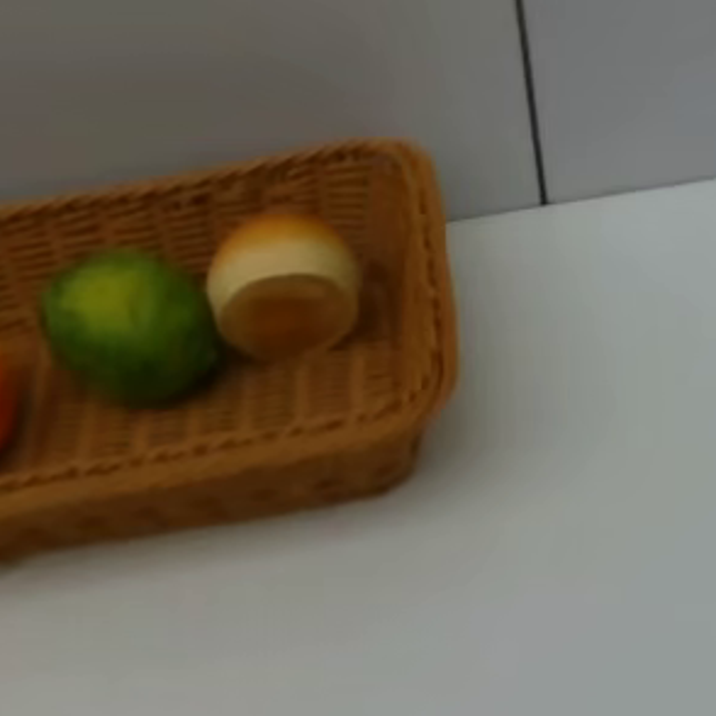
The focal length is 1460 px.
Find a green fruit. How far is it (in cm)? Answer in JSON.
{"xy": [125, 322], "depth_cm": 63.7}
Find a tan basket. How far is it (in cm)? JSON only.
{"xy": [315, 432], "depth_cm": 57.0}
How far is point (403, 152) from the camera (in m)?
0.694
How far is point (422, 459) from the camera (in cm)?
63.8
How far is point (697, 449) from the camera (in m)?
0.619
